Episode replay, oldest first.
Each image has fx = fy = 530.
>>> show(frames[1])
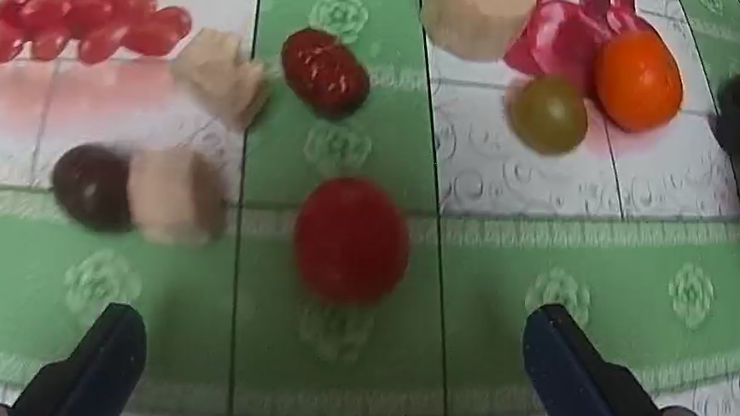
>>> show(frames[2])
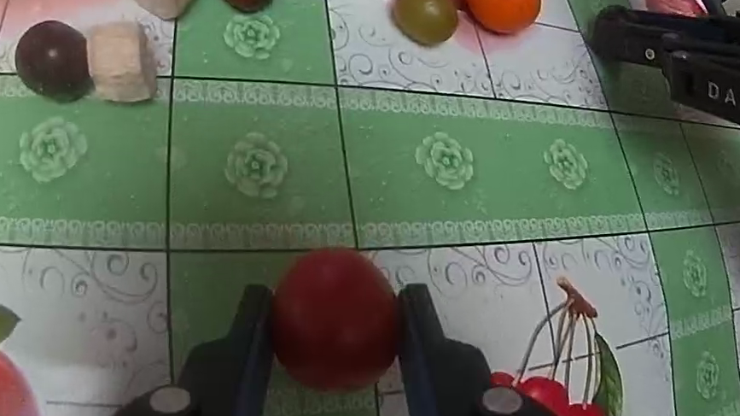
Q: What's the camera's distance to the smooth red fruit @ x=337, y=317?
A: approx. 10.0 centimeters
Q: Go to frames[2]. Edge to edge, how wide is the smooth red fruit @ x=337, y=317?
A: approx. 2.6 centimeters
